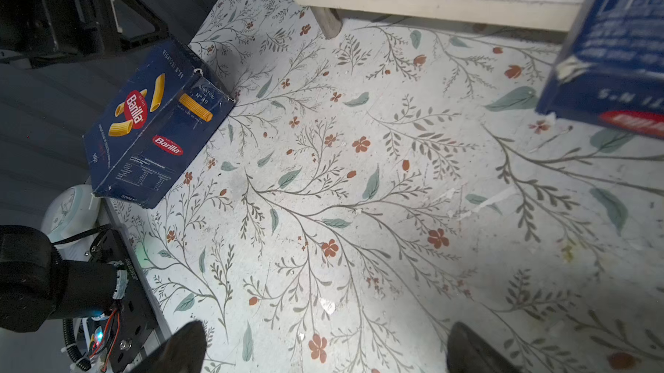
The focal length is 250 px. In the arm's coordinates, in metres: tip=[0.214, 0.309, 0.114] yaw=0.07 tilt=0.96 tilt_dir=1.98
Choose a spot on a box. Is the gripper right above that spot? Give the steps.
Box: at (173, 104)
Spot straight below the gripper: (390, 327)
Gap right in the image ≈ -0.222 m
Gap up in the image ≈ 0.223 m
Image right, in the arm's axes = (cos(yaw), sin(yaw)) = (cos(0.07), sin(0.07)) = (0.998, 0.070)
Image up, in the arm's axes = (-sin(yaw), cos(yaw)) = (-0.070, 0.998)
Move = gap right × image right + gap up × image up = -0.222 × (0.998, 0.070) + 0.223 × (-0.070, 0.998) = (-0.237, 0.207) m
Goal = tip + move = (0.214, 0.309) + (-0.237, 0.207) = (-0.023, 0.516) m
Distance to move = √((-0.237)² + 0.207²) = 0.315 m
Lined up (within 0.02 m)? 0.315 ≥ 0.02, so no
